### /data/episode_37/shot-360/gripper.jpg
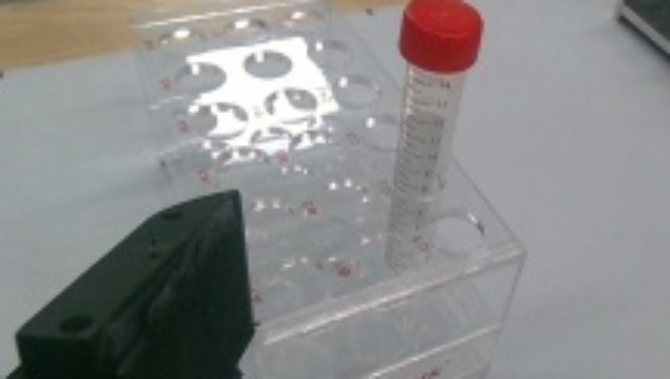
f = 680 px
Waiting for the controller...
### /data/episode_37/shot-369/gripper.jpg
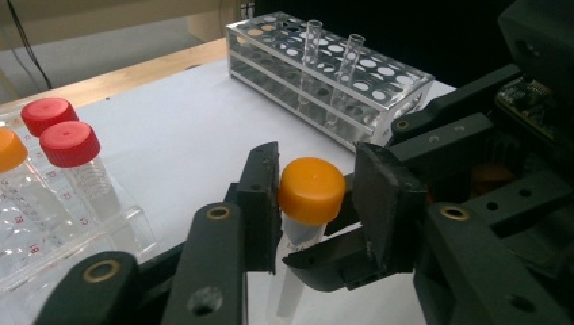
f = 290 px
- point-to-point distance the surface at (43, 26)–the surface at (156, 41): 96.2 centimeters
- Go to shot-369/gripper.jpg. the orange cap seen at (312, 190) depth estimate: 9.0 centimeters
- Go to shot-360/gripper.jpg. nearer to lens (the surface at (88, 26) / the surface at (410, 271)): the surface at (410, 271)
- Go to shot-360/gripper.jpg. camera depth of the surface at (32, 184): 30.9 centimeters
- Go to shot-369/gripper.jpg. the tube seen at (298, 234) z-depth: 9.9 centimeters
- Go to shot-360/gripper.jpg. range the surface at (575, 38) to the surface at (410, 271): 28.2 centimeters
